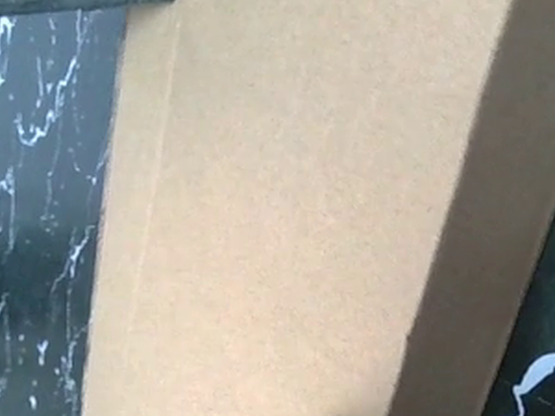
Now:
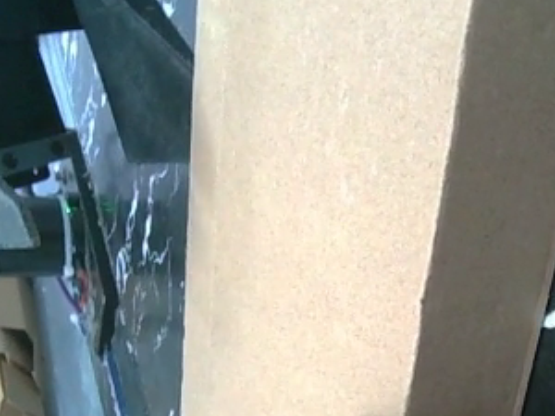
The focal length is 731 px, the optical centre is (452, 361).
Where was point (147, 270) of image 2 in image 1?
out of view
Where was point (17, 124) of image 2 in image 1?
out of view
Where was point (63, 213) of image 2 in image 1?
out of view
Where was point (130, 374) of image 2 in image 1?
out of view
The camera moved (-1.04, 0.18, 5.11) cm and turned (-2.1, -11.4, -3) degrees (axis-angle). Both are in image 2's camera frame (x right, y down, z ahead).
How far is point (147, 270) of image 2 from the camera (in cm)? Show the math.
Same point in image 1: out of view, so can't triangulate
Depth by eye ≈ 41.8 cm
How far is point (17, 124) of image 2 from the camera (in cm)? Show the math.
Same point in image 1: out of view, so can't triangulate
Depth by eye ≈ 27.4 cm
